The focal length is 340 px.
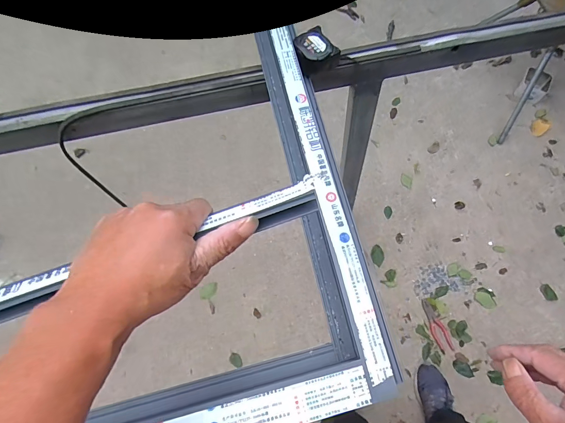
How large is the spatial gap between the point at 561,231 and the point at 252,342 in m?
1.301

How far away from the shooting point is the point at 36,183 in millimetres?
1509

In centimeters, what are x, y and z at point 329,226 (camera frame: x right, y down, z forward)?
(5.9, 1.8, 41.6)

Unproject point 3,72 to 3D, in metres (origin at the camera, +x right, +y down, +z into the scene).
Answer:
(-1.296, -0.654, 1.771)

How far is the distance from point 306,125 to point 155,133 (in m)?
1.244

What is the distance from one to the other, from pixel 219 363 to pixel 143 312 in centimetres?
107.2

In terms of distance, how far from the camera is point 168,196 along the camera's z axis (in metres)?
1.444

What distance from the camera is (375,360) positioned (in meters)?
0.361

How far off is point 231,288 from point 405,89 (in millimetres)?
1163

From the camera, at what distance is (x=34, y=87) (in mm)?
1767

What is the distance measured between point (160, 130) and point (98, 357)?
4.667 feet

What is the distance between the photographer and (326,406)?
35.1 centimetres

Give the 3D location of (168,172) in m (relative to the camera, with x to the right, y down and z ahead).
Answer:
(-0.444, -0.155, 1.425)

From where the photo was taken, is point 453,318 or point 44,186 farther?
point 44,186

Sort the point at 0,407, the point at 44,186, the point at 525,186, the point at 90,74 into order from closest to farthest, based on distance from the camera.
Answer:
the point at 0,407 → the point at 525,186 → the point at 44,186 → the point at 90,74

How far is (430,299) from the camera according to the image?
1.242 m

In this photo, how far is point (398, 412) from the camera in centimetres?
114.5

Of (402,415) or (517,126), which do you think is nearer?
(402,415)

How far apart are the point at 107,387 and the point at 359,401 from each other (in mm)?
1151

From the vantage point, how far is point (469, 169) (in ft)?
4.572

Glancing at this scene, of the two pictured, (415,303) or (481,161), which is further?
(481,161)

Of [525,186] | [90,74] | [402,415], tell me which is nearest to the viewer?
[402,415]

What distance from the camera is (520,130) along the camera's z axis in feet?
4.675
